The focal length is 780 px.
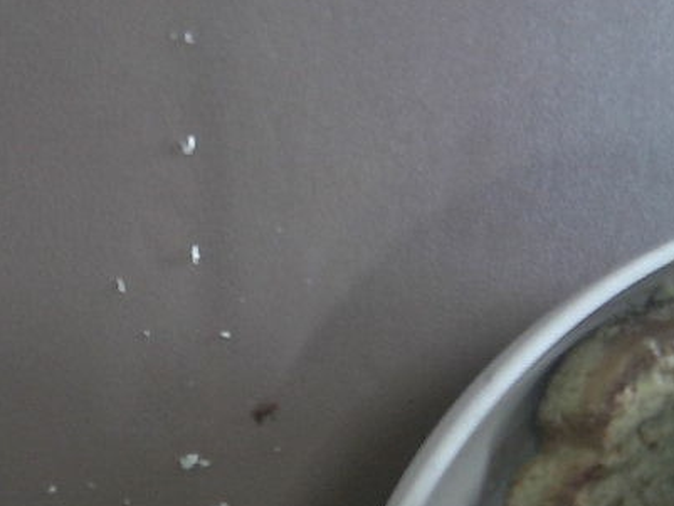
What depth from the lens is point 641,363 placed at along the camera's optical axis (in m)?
0.144

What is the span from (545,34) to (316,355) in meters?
0.078

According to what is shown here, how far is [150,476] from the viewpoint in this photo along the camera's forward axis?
0.138 meters

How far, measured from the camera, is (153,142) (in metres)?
0.135

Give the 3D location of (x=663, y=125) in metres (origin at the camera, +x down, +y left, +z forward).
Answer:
(-0.027, -0.069, 0.174)

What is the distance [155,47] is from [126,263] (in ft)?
0.122

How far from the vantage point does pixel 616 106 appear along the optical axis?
169mm

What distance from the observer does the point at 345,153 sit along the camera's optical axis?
0.486ft

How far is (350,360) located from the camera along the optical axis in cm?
15.1

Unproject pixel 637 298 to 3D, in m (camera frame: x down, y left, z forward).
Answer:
(0.009, -0.060, 0.162)

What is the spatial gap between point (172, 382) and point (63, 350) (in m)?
0.020

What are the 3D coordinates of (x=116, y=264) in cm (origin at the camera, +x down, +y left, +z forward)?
(0.2, 3.8, 13.4)

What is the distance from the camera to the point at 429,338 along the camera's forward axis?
15.7 centimetres

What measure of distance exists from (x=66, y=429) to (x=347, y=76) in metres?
0.081

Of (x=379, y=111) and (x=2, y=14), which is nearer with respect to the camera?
(x=2, y=14)

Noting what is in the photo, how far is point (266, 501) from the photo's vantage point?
0.147 m

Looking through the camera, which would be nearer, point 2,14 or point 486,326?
point 2,14

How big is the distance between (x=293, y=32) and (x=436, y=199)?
0.137 ft

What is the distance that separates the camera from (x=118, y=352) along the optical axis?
135 mm

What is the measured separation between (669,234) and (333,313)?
80 mm
